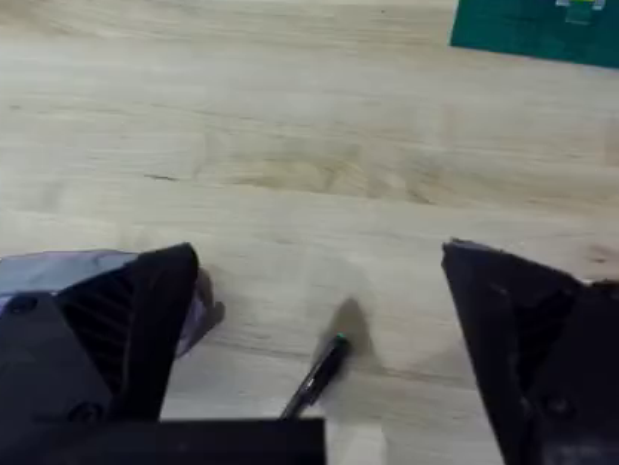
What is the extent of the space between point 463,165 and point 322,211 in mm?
120

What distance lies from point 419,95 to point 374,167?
0.242ft

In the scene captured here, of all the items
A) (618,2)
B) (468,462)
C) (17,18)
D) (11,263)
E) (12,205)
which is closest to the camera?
(468,462)

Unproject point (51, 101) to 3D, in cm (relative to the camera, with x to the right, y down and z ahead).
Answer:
(-24.7, -12.5, 51.9)

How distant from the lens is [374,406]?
15.87 inches

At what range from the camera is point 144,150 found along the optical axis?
0.49 metres

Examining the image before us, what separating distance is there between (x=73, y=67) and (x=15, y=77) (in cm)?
6.1

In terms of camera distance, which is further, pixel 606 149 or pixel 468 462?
pixel 606 149

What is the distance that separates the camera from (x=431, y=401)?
397 millimetres

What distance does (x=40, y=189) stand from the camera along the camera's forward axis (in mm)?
497

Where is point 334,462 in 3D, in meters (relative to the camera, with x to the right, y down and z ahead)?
(0.018, 0.166, 0.398)

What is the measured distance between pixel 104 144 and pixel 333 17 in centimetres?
23.9

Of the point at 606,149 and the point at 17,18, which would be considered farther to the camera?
the point at 17,18

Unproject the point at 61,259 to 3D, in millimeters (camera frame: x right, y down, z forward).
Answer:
(-183, 20, 406)

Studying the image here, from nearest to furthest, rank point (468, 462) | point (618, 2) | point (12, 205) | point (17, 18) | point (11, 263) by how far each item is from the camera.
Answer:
point (468, 462), point (11, 263), point (618, 2), point (12, 205), point (17, 18)

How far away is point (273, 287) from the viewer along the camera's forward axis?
43.8 cm

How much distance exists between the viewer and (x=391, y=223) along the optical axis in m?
0.43

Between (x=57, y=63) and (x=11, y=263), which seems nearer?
(x=11, y=263)

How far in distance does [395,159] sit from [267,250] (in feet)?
0.42

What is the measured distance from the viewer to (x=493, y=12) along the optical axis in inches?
18.21

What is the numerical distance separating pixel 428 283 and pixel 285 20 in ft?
0.90

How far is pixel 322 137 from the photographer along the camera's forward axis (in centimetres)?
46.3

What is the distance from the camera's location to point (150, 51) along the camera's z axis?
0.51 meters
